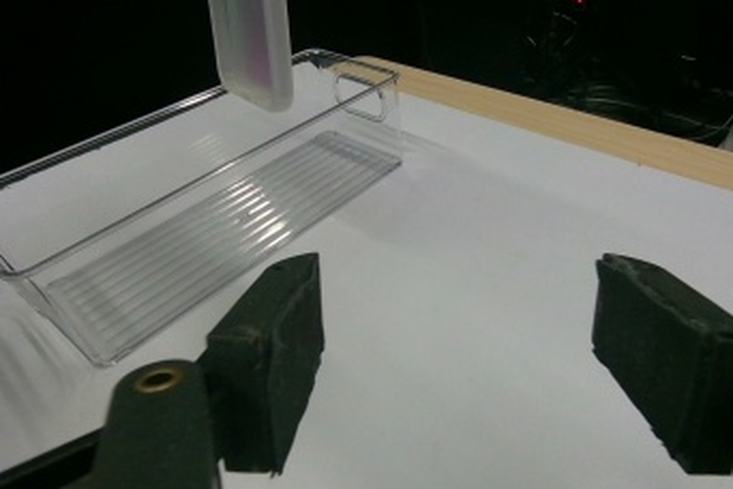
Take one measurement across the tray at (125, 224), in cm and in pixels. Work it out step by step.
True span ≈ 25.1 cm
Opposite edges: (13, 287), (398, 129)
Span in pixels = √((398 − 13)² + (287 − 129)²) = 416 px
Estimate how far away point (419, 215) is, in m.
0.325
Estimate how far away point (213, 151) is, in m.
0.402
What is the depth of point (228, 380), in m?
0.068
